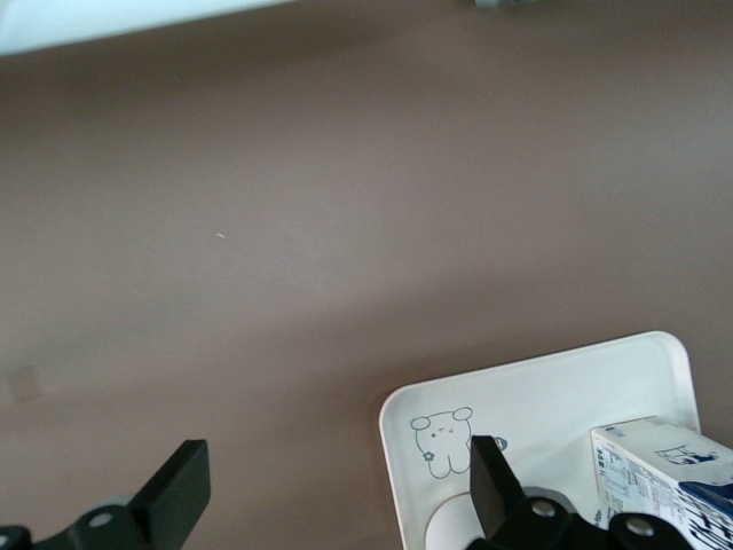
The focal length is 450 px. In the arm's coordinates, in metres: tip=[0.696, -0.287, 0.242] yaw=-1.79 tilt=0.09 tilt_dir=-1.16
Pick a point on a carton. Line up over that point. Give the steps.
Carton: at (657, 469)
Where the gripper would land: (339, 338)
Error right in the picture ≈ 0.254 m
Error up in the picture ≈ -0.101 m
Picture right, in the arm's axes = (cos(yaw), sin(yaw)) = (cos(-1.79), sin(-1.79)) = (-0.217, -0.976)
Picture up, in the arm's axes = (-sin(yaw), cos(yaw)) = (0.976, -0.217)
Move = error right × picture right + error up × picture up = 0.254 × (-0.217, -0.976) + (-0.101) × (0.976, -0.217) = (-0.154, -0.226) m
New position = tip + move = (0.696, -0.287) + (-0.154, -0.226) = (0.542, -0.513) m
Distance to move = √((-0.154)² + (-0.226)²) = 0.273 m
Lined up to begin with (within 0.02 m)? 0.273 ≥ 0.02, so no
